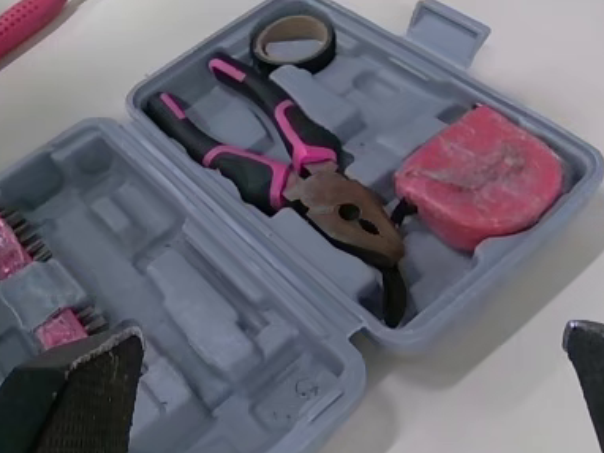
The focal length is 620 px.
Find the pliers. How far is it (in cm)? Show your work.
Location: (342, 208)
Edges: (270, 214), (336, 137)
Size in pixels = √((336 - 270)² + (214 - 137)²) = 101 px
Actual size ≈ 4.5 cm
Distance from the camera = focal length × actual size / size in pixels = 620 × 4.5 / 101 = 27.6 cm
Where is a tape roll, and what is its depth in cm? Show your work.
Location: (296, 40)
Edges: (250, 45), (335, 42)
Size in pixels = √((335 - 250)² + (45 - 42)²) = 85 px
Actual size ≈ 4.4 cm
Distance from the camera = focal length × actual size / size in pixels = 620 × 4.4 / 85 = 32.1 cm
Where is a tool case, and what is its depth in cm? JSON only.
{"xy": [247, 306], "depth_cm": 24.8}
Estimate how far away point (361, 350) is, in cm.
23.4
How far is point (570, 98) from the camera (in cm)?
28.5
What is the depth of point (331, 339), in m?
0.224
